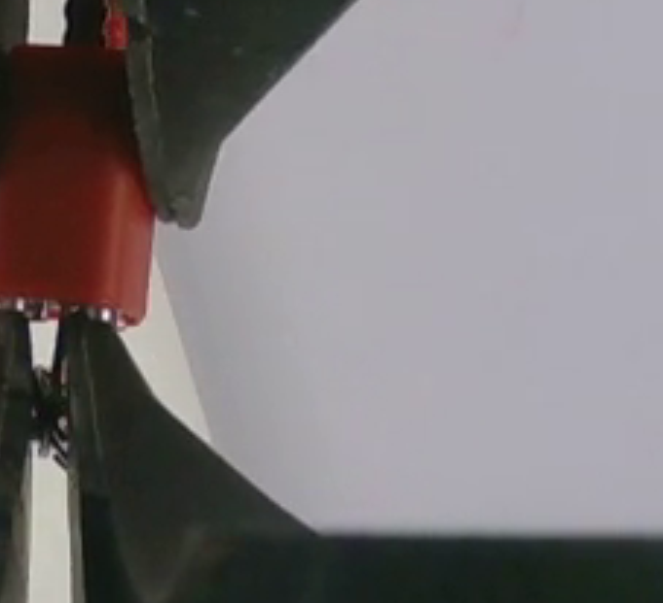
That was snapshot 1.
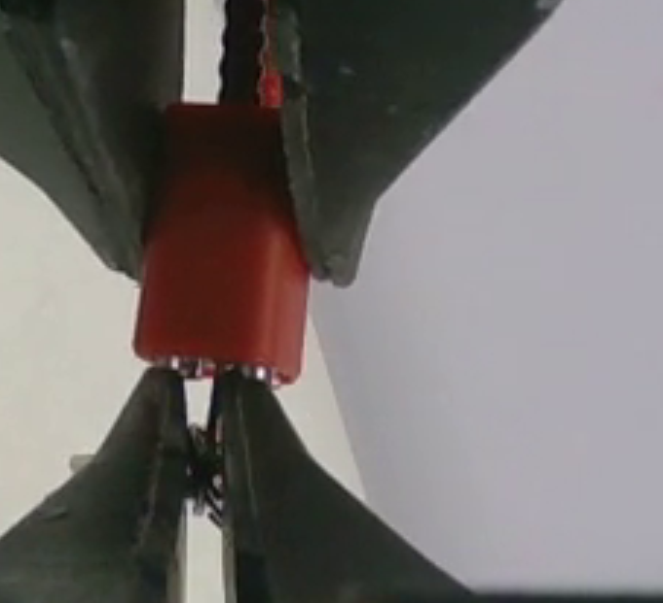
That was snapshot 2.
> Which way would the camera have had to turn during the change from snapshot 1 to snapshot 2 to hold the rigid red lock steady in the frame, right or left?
Right.
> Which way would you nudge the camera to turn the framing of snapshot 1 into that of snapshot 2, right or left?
Left.
